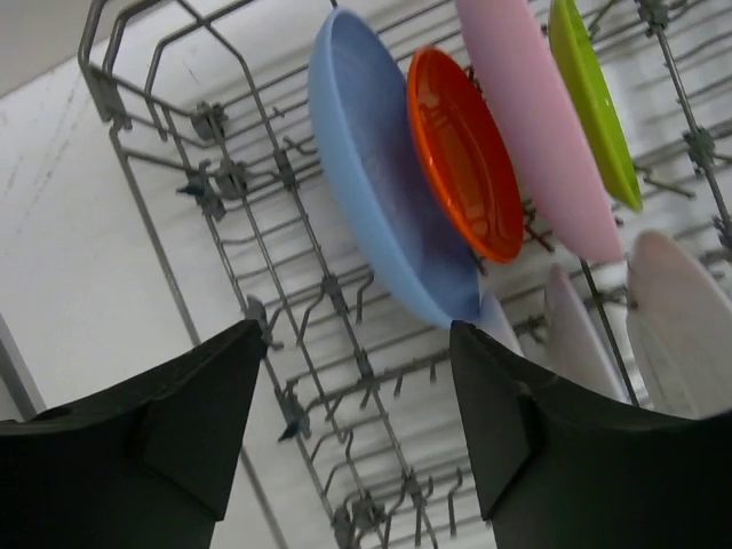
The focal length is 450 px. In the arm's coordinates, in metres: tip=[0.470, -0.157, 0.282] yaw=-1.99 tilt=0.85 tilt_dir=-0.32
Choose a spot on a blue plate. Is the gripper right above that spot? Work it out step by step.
Blue plate: pixel (361, 174)
Going straight down, the gripper lands at: (393, 284)
Offset right in the picture ≈ -0.003 m
Offset up in the picture ≈ 0.060 m
Picture right, in the arm's axes = (cos(yaw), sin(yaw)) = (cos(-1.99), sin(-1.99)) = (-0.407, -0.913)
Picture up, in the arm's axes = (-sin(yaw), cos(yaw)) = (0.913, -0.407)
Move = offset right × picture right + offset up × picture up = -0.003 × (-0.407, -0.913) + 0.060 × (0.913, -0.407) = (0.056, -0.022) m
New position = tip + move = (0.470, -0.157) + (0.056, -0.022) = (0.526, -0.179) m
Distance to move = √(0.056² + (-0.022)²) = 0.060 m
Lined up (within 0.02 m)? 0.060 ≥ 0.02, so no
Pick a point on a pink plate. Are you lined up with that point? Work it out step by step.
Pink plate: pixel (522, 85)
Going straight down, the gripper lands at: (393, 284)
Offset right in the picture ≈ 0.067 m
Offset up in the picture ≈ 0.100 m
Picture right, in the arm's axes = (cos(yaw), sin(yaw)) = (cos(-1.99), sin(-1.99)) = (-0.407, -0.913)
Picture up, in the arm's axes = (-sin(yaw), cos(yaw)) = (0.913, -0.407)
Move = offset right × picture right + offset up × picture up = 0.067 × (-0.407, -0.913) + 0.100 × (0.913, -0.407) = (0.064, -0.102) m
New position = tip + move = (0.470, -0.157) + (0.064, -0.102) = (0.534, -0.259) m
Distance to move = √(0.064² + (-0.102)²) = 0.120 m
Lined up (within 0.02 m)? 0.120 ≥ 0.02, so no
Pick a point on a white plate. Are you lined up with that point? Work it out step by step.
White plate: pixel (578, 357)
Going straight down, the gripper lands at: (393, 284)
Offset right in the picture ≈ 0.131 m
Offset up in the picture ≈ -0.044 m
Picture right, in the arm's axes = (cos(yaw), sin(yaw)) = (cos(-1.99), sin(-1.99)) = (-0.407, -0.913)
Picture up, in the arm's axes = (-sin(yaw), cos(yaw)) = (0.913, -0.407)
Move = offset right × picture right + offset up × picture up = 0.131 × (-0.407, -0.913) + (-0.044) × (0.913, -0.407) = (-0.093, -0.102) m
New position = tip + move = (0.470, -0.157) + (-0.093, -0.102) = (0.377, -0.259) m
Distance to move = √((-0.093)² + (-0.102)²) = 0.138 m
Lined up (within 0.02 m)? 0.138 ≥ 0.02, so no
